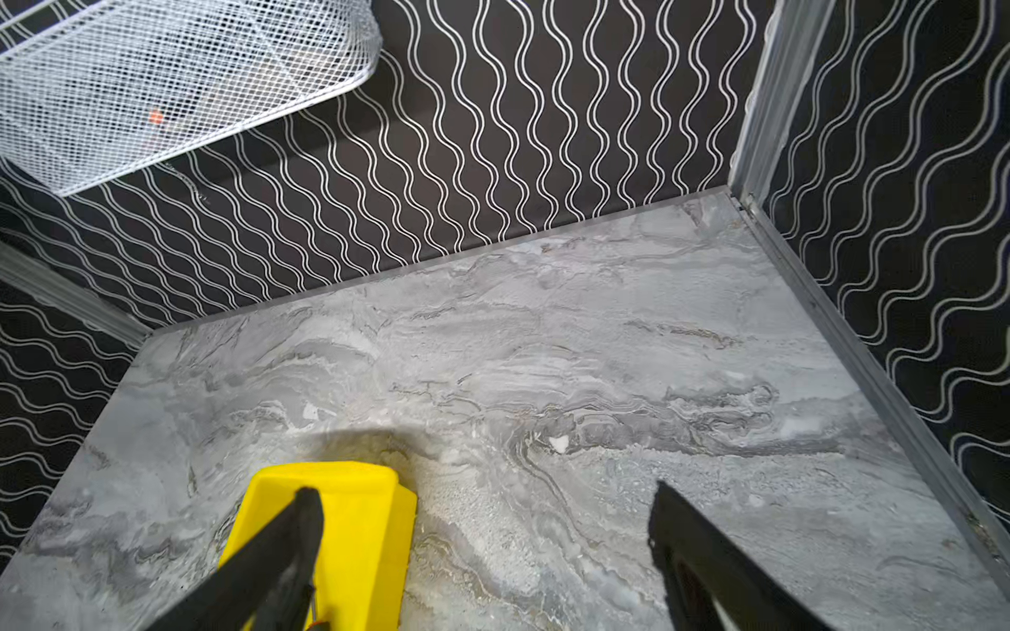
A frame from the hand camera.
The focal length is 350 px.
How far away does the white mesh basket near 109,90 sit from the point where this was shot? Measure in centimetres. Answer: 32.4
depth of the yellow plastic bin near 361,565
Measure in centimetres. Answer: 37.5
